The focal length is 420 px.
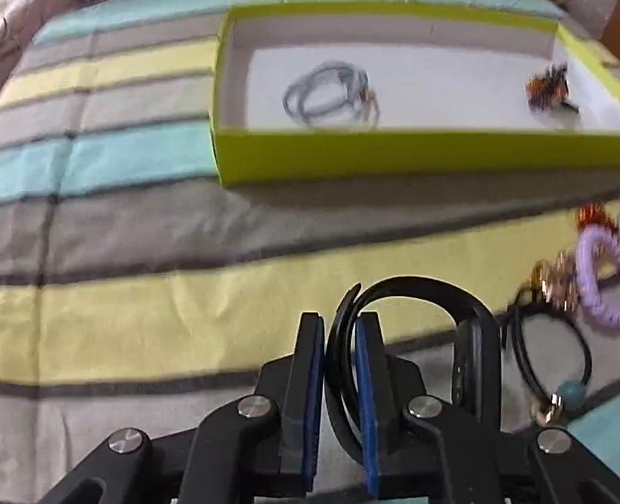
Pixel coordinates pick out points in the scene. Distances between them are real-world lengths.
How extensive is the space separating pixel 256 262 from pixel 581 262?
147 mm

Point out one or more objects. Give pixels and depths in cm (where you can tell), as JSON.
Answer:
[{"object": "grey hair tie", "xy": [327, 95]}, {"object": "lime-green tray", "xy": [415, 153], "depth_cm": 19.4}, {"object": "black band", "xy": [415, 292]}, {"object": "gold ornament", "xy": [555, 279], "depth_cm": 16.8}, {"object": "dark beaded bracelet", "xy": [548, 88]}]

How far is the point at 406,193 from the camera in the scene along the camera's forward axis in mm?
203

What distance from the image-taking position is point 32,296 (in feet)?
0.52

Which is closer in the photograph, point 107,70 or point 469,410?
point 469,410

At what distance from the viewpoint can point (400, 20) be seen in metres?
0.28

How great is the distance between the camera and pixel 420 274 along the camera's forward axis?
7.03 inches

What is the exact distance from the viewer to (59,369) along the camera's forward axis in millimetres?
145

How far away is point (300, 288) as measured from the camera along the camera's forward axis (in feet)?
0.57

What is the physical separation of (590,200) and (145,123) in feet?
0.89

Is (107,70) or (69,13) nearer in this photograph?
(107,70)

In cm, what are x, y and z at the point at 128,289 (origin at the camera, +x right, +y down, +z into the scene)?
(-7.8, 1.7, 16.7)

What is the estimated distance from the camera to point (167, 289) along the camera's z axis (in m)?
0.17

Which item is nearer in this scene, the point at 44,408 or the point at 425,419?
the point at 425,419

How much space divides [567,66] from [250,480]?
36.6cm

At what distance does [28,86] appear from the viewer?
255 millimetres

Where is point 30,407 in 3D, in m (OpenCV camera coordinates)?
(-0.114, 0.065, 0.134)

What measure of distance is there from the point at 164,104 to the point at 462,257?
196 millimetres
